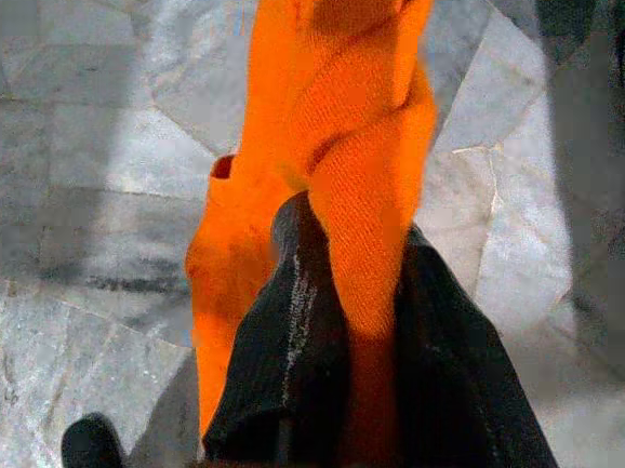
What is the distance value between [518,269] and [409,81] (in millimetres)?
730

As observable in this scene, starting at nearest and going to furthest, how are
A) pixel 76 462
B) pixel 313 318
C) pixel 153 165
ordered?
pixel 313 318 → pixel 76 462 → pixel 153 165

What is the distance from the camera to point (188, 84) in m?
0.78

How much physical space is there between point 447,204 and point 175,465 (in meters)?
0.57

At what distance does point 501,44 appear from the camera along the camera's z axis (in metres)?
0.81

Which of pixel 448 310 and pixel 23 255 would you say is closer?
pixel 448 310

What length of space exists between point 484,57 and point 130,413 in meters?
0.84

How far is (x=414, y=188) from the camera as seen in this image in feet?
0.22

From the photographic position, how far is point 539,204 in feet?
2.44

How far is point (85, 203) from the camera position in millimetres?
720

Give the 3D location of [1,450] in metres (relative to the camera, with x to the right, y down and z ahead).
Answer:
(-0.440, 0.306, 0.631)

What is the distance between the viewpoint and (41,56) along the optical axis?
2.601 ft

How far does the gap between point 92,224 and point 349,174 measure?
743 mm

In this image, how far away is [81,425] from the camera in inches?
24.62

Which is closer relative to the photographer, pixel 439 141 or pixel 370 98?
pixel 370 98

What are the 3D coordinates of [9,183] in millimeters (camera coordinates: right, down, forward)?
(-507, -85, 728)

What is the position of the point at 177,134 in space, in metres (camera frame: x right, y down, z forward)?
(-0.232, -0.172, 0.752)

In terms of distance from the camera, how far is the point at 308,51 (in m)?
0.07

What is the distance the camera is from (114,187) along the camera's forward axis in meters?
0.73

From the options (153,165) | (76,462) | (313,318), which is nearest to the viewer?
(313,318)

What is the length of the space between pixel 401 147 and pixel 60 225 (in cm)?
77.3

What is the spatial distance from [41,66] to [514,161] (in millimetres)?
864
